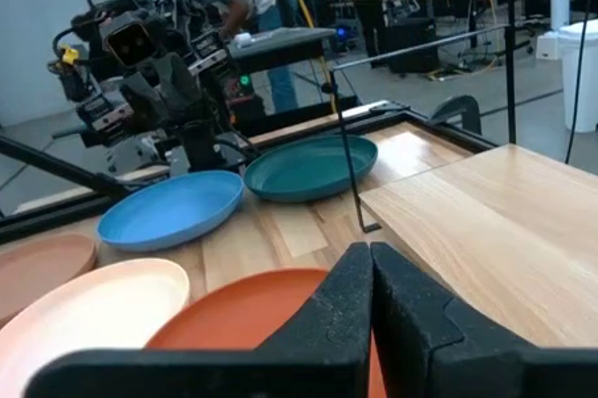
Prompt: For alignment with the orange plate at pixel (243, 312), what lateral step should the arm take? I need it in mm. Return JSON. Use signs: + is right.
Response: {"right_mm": -90}

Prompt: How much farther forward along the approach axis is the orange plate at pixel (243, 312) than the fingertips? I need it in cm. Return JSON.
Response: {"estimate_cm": 21.6}

